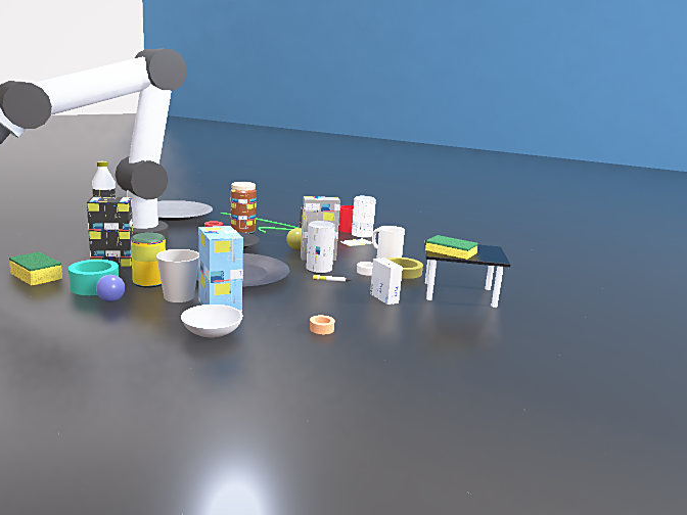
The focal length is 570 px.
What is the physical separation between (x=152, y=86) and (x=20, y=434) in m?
1.056

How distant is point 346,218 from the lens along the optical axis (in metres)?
1.824

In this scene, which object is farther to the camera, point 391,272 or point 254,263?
point 254,263

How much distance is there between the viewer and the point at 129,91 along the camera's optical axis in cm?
147.9

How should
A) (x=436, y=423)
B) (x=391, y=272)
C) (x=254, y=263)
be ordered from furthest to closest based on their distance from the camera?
1. (x=254, y=263)
2. (x=391, y=272)
3. (x=436, y=423)

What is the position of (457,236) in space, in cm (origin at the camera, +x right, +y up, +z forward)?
(36.6, 6.7, 187.9)

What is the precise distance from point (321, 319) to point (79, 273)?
1.719 feet

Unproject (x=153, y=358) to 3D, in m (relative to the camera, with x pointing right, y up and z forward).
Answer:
(-0.320, -0.170, 0.945)

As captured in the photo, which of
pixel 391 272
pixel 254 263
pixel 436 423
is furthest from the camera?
pixel 254 263

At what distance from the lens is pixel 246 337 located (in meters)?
1.048

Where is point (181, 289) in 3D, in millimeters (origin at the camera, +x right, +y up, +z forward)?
(-338, -67, 1173)

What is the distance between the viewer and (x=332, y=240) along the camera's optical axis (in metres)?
1.417

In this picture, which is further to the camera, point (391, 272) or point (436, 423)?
point (391, 272)

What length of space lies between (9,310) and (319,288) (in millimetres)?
649

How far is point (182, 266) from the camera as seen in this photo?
3.776 feet

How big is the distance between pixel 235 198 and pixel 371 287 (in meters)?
0.597

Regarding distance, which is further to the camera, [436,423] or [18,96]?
[18,96]

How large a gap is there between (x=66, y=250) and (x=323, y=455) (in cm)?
104.6

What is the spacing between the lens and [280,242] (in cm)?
167.2

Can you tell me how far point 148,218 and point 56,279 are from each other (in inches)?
15.34

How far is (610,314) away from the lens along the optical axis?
4.277 ft

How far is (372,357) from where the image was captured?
1.014 metres

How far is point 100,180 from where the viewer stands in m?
1.661
